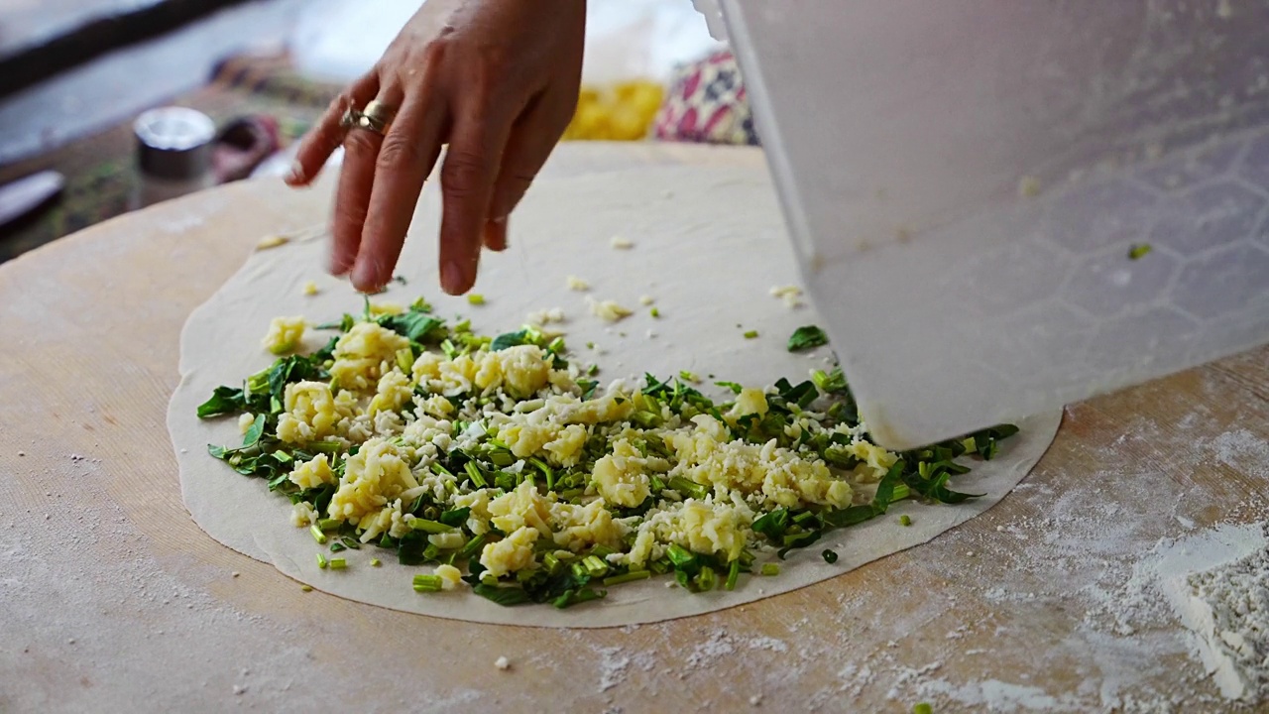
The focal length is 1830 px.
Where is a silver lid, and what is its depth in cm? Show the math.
Position in the image: (174, 143)
Opposite edges: (137, 138), (211, 148)
Span in pixels = √((211 - 137)² + (148 - 138)²) = 75 px
Real span ≈ 5.3 cm
Depth = focal length · real span / span in pixels = 1830 · 5.3 / 75 = 129.3 cm
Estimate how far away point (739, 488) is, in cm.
73.9
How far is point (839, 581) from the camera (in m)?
0.710
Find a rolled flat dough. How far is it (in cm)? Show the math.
Position in the image: (548, 244)
Opposite edges: (174, 397), (1056, 416)
Span in pixels = √((1056 - 174)² + (416 - 397)²) = 882 px
Real span ≈ 42.4 cm
Depth = focal length · real span / span in pixels = 1830 · 42.4 / 882 = 88.0 cm
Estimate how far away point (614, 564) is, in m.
0.710
